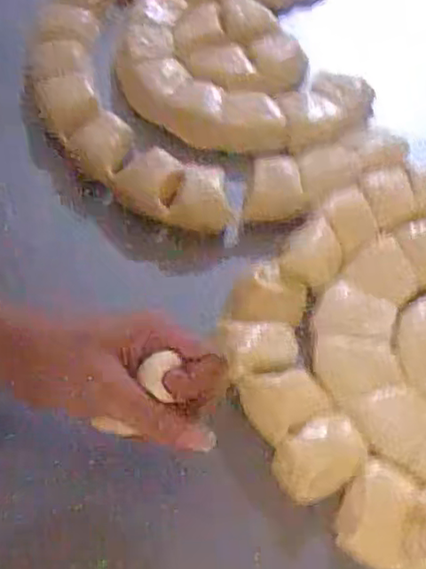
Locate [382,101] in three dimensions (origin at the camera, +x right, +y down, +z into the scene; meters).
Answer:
(0.212, -0.226, 0.857)

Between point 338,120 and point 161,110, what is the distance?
0.133 metres

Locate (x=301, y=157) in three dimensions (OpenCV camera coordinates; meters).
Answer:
(0.064, -0.091, 0.492)

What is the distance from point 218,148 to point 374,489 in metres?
0.274

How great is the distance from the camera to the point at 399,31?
30.23 inches

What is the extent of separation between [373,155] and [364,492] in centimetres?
23.9

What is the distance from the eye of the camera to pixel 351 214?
0.456m

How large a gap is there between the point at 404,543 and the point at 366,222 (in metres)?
0.210

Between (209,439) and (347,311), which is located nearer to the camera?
(209,439)

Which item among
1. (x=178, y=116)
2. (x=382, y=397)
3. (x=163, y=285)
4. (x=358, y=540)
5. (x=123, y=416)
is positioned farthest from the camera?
(x=178, y=116)

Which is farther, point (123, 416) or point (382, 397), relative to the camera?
point (382, 397)

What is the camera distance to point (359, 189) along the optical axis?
466 millimetres

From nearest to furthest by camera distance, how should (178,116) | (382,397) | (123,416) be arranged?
(123,416) < (382,397) < (178,116)

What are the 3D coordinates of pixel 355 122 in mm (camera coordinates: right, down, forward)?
(106, -118, 504)

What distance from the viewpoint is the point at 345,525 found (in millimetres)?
366

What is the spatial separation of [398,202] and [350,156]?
5.2 centimetres

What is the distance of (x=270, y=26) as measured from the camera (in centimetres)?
54.8

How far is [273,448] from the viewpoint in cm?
38.3

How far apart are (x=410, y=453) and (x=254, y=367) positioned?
10.4 centimetres

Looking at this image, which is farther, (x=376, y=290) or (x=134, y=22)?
(x=134, y=22)

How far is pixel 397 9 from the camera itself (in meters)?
0.742

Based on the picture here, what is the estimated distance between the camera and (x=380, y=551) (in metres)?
0.356

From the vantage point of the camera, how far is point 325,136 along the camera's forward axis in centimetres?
50.3
